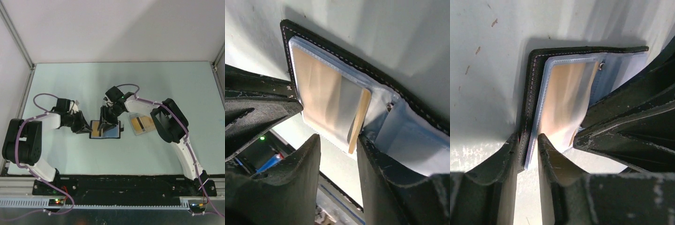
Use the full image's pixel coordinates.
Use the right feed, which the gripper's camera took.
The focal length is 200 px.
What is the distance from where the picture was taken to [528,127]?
147 mm

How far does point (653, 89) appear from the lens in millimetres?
166

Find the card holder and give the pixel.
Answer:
(537, 70)

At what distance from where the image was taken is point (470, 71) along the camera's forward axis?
0.317ft

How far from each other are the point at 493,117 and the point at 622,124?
0.293 feet

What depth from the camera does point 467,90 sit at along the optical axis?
0.331 ft

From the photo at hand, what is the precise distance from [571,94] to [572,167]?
0.08 m

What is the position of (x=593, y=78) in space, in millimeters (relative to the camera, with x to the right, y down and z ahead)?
(24, -28, 170)

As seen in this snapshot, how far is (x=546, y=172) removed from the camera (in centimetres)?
8.2

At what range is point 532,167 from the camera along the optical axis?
0.603 ft

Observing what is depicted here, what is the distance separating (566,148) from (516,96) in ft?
0.30

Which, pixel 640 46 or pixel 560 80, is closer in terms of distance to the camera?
pixel 560 80

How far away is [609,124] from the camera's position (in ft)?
0.49

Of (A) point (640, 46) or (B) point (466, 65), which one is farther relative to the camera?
(A) point (640, 46)

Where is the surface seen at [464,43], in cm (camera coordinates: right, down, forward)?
(-4.6, -3.2, 8.8)

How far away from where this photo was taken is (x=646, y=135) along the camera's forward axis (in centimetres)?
15.3

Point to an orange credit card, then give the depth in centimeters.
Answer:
[562,93], 15.0 centimeters

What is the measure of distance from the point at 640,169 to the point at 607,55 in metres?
0.09

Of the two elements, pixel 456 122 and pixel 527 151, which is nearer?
pixel 456 122
